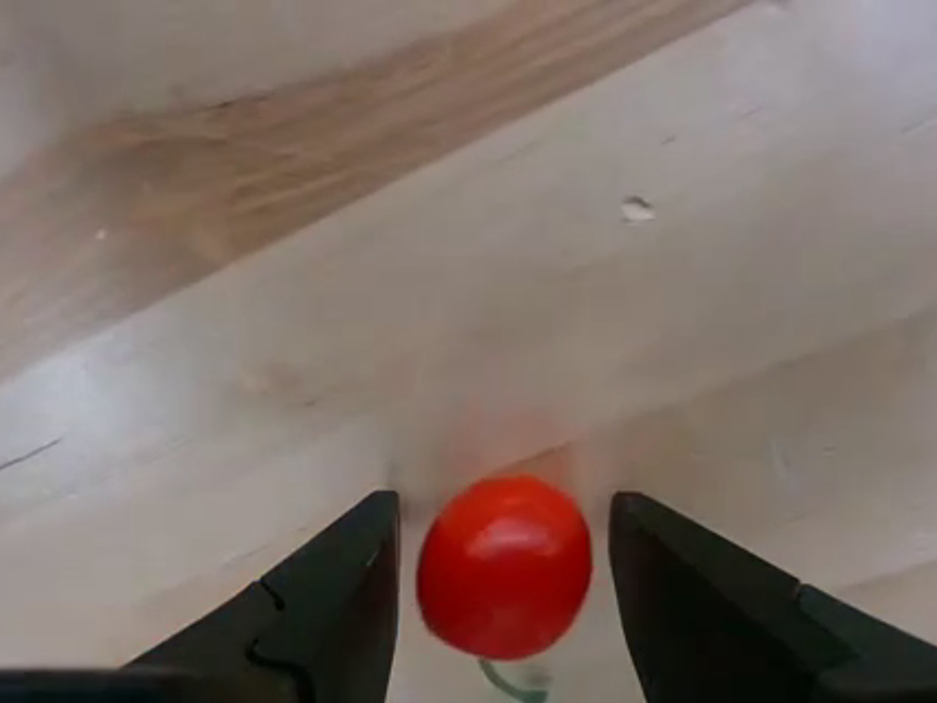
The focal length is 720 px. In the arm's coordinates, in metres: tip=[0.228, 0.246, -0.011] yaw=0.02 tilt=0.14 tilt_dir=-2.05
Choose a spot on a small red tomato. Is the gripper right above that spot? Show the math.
Small red tomato: pixel (504, 560)
Where the gripper would land: (519, 529)
Offset right in the image ≈ -0.002 m
Offset up in the image ≈ 0.006 m, after correcting for the viewing angle (in raw pixels, the point is below the landing spot)
Image right, in the arm's axes = (cos(yaw), sin(yaw)) = (cos(0.02), sin(0.02)) = (1.000, 0.020)
Image up, in the arm's axes = (-sin(yaw), cos(yaw)) = (-0.020, 1.000)
Move = offset right × image right + offset up × image up = -0.002 × (1.000, 0.020) + 0.006 × (-0.020, 1.000) = (-0.002, 0.006) m
New position = tip + move = (0.228, 0.246) + (-0.002, 0.006) = (0.226, 0.252) m
Length of the move = √((-0.002)² + 0.006²) = 0.006 m
Lined up (within 0.02 m)? 0.006 < 0.02, so yes
